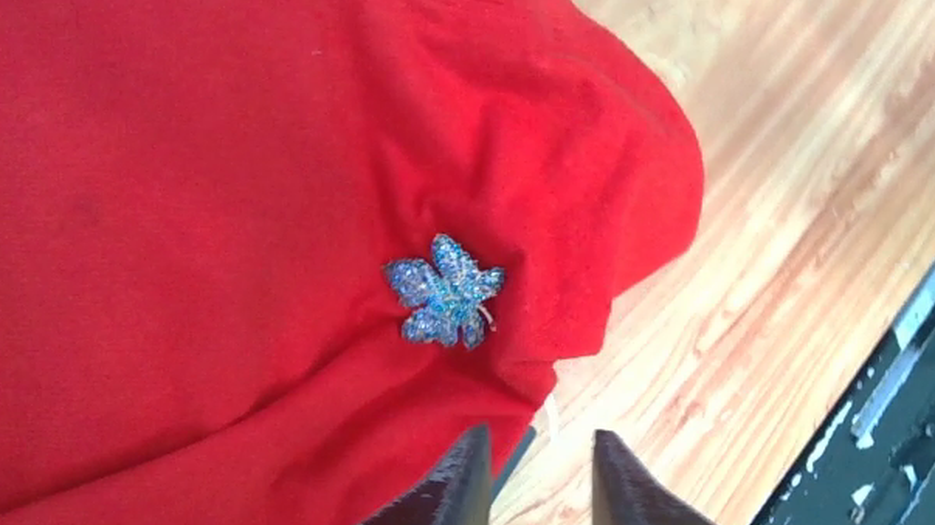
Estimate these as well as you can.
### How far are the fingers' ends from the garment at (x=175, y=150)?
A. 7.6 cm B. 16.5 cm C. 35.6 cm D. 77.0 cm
B

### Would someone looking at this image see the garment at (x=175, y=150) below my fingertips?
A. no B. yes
A

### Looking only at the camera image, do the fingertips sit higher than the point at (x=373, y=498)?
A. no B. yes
B

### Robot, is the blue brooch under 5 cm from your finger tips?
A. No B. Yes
A

